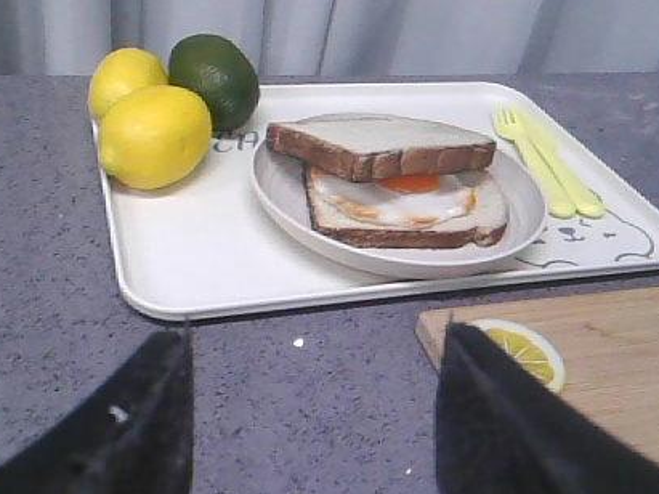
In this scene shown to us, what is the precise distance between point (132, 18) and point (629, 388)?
491 millimetres

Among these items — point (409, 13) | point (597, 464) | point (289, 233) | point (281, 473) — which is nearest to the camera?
point (597, 464)

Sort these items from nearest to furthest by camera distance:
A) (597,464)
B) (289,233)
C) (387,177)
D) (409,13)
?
(597,464) → (289,233) → (387,177) → (409,13)

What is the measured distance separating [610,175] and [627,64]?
270 mm

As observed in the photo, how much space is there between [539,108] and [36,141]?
454mm

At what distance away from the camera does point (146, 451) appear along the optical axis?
0.289 ft

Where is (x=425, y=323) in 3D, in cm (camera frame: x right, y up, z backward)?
(5.3, -4.1, -43.8)

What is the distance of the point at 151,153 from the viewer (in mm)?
491

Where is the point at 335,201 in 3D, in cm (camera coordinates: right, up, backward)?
(0.4, 2.9, -49.4)

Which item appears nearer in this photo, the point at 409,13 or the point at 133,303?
the point at 133,303

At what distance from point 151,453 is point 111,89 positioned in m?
0.48

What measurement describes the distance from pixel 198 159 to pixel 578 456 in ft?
1.54

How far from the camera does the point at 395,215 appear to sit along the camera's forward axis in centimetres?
49.2

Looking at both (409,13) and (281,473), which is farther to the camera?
(409,13)

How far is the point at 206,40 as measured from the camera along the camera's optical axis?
1.887ft

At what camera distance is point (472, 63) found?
794mm

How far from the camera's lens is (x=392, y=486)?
1.201 ft

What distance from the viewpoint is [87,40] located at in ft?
2.10

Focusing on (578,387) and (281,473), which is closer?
(281,473)

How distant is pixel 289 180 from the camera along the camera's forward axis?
0.55 metres

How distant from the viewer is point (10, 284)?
434 mm

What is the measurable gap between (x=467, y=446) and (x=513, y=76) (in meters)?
0.75

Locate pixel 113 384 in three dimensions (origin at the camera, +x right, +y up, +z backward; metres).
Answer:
(-0.026, -0.016, -0.095)
